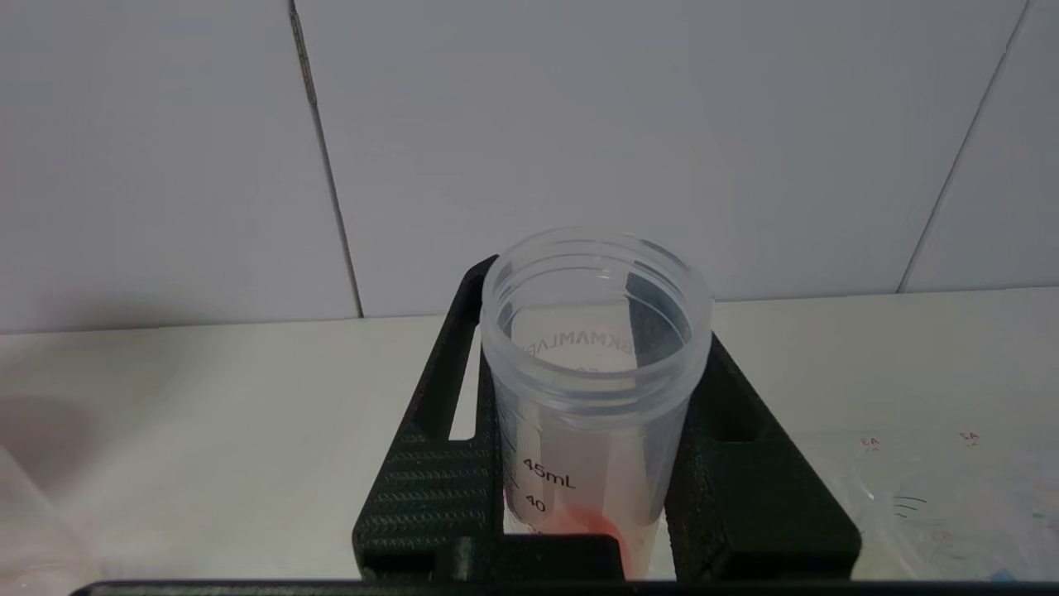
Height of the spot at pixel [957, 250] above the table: 1.3 inches.
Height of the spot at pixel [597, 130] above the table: 5.1 inches.
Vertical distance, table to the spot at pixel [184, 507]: 0.0 inches.
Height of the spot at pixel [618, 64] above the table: 6.6 inches.
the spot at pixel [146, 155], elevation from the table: 4.9 inches.
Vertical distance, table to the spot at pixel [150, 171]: 4.6 inches.
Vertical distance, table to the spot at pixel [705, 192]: 3.4 inches.
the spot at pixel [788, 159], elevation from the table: 4.2 inches.
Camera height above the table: 9.3 inches.
